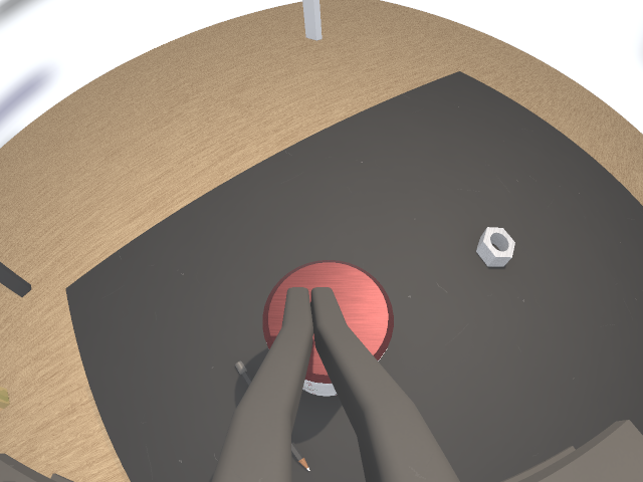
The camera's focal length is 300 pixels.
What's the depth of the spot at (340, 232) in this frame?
12.7 inches.
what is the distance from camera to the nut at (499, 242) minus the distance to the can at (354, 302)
5.5 inches.
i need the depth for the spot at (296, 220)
13.1 inches.
